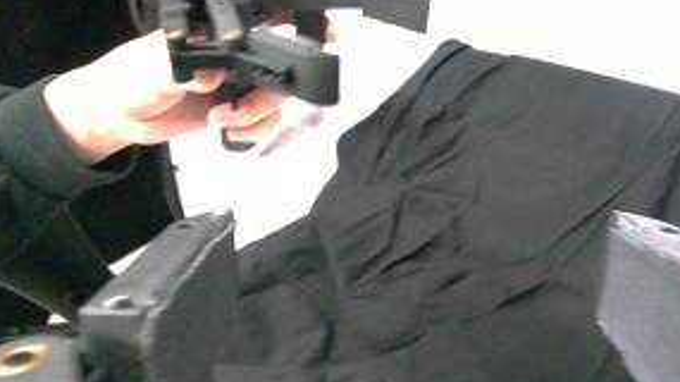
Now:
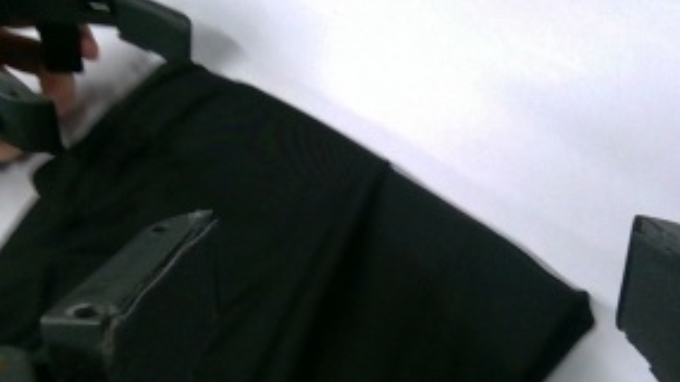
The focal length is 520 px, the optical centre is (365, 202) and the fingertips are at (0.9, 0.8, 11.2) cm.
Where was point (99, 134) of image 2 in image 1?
[398, 106]
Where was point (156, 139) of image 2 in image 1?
[452, 105]
